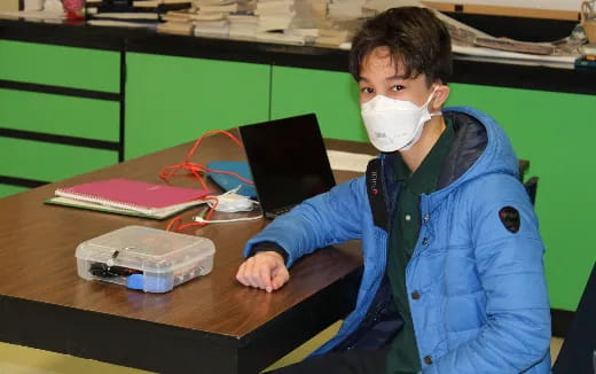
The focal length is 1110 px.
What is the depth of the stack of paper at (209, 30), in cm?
447.7
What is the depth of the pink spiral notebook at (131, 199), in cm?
256.2
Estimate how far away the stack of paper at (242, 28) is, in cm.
442.6
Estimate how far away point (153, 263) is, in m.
2.014
